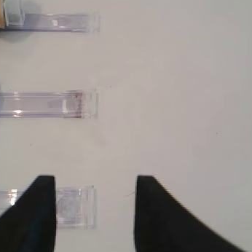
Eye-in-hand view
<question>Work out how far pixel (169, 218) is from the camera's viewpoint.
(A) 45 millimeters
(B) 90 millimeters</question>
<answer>B</answer>
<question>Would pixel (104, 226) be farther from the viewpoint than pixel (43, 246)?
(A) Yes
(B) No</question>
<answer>A</answer>
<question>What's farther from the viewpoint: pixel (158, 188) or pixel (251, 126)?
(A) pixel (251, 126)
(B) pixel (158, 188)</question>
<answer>A</answer>
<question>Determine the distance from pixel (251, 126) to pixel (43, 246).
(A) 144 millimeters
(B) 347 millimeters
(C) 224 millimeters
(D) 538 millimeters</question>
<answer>B</answer>
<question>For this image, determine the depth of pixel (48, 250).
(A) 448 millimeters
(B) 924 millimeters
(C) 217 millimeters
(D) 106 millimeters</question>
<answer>D</answer>
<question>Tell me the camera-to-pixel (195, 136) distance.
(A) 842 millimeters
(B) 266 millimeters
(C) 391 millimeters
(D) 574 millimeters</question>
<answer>C</answer>
